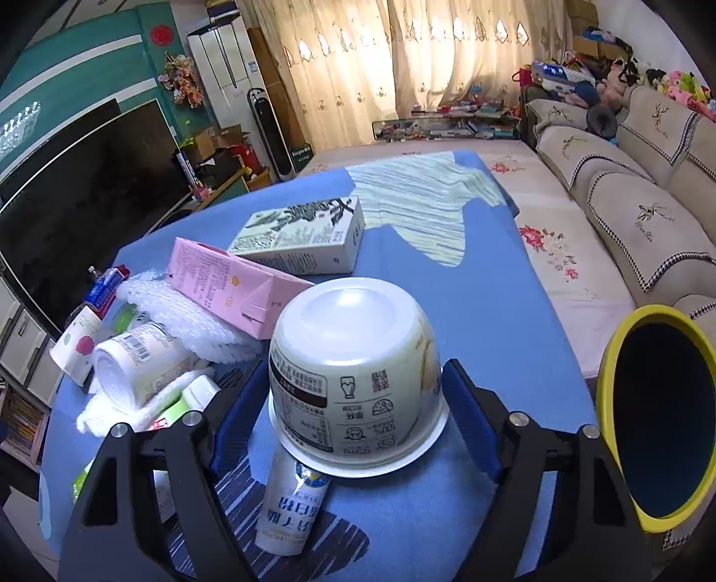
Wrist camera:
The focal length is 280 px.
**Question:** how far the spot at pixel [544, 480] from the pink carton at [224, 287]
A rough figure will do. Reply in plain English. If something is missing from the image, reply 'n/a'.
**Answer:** Best guess: 217 mm.

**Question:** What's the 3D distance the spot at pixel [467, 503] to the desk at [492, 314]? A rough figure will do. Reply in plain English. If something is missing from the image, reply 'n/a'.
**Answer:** Straight line: 119 mm.

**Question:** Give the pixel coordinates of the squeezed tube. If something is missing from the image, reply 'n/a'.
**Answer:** [291, 506]

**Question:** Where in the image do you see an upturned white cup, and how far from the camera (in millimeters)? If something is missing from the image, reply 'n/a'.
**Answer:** [354, 358], 89 mm

